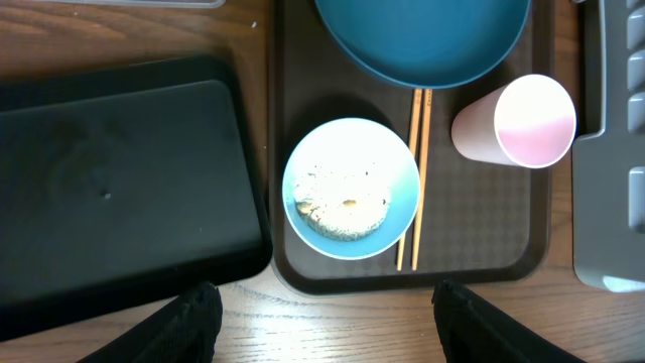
**For this image, determine the depth of the brown tray at pixel (485, 235). I need it in m. Tell me briefly.**
The brown tray at pixel (485, 235) lies at roughly 0.355 m from the camera.

**teleop here, will the light-blue bowl at pixel (350, 142) fit between the pads at 0.19 m open?**
yes

**How far is the black tray at pixel (135, 221) from where the picture was taken? I need it in m. Tell me briefly.**
The distance from the camera to the black tray at pixel (135, 221) is 0.294 m.

**How far does the light-blue bowl at pixel (350, 142) lie from the point of view of this shot? I need it in m. Tell me briefly.**
The z-distance from the camera to the light-blue bowl at pixel (350, 142) is 0.300 m.

